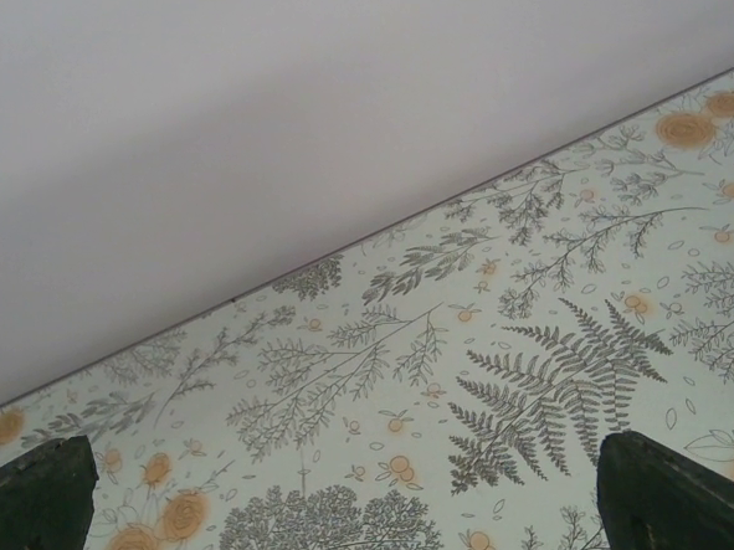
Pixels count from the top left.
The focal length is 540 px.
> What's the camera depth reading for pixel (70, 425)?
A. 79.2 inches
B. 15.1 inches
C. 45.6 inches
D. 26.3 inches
B
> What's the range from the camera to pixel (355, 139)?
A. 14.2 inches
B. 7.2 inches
A
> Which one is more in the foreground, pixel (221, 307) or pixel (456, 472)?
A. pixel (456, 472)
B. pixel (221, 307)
A
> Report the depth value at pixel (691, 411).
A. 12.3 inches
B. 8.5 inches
A
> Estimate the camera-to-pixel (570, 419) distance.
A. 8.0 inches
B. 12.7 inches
B
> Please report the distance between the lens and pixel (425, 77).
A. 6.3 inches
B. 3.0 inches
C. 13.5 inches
C
